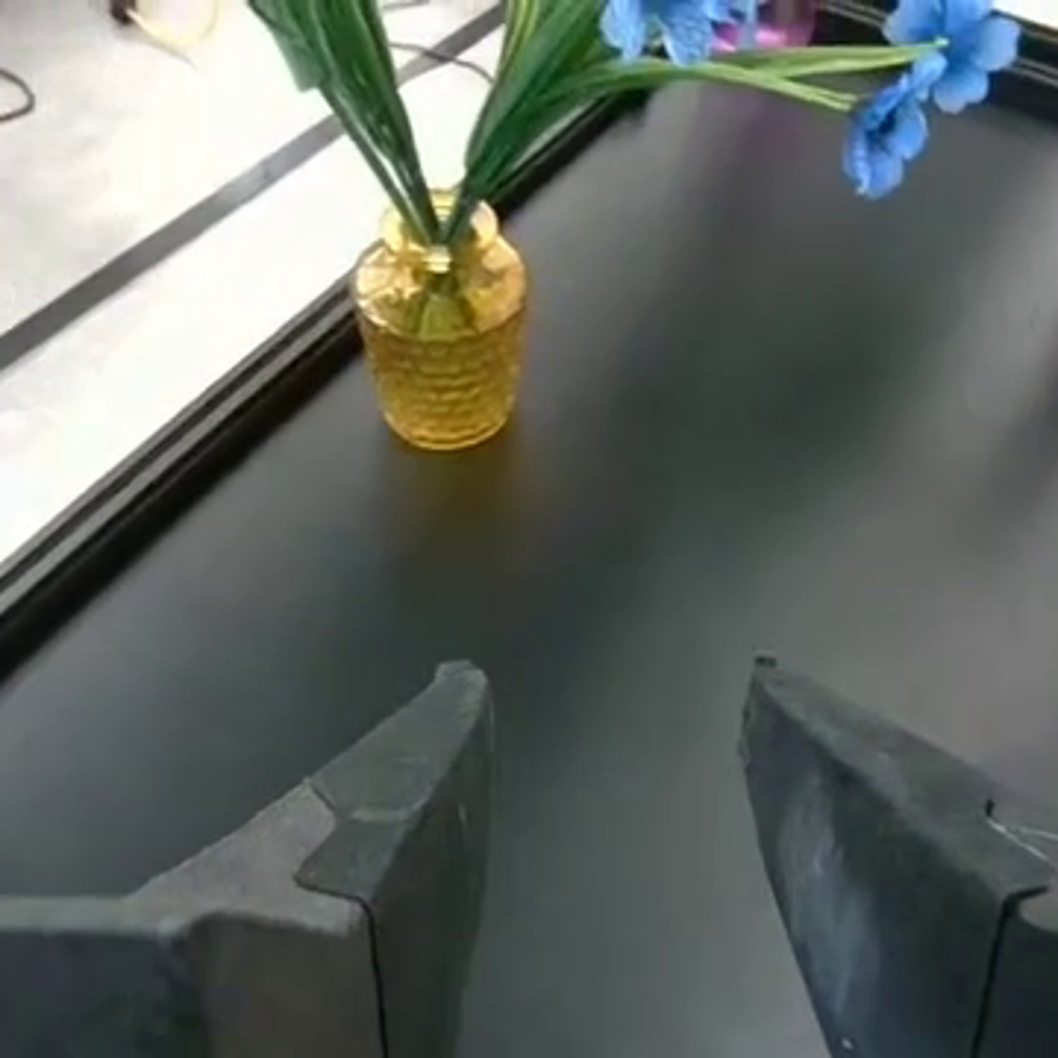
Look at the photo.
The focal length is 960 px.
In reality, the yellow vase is 65 mm wide.
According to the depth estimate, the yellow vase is 376 mm from the camera.
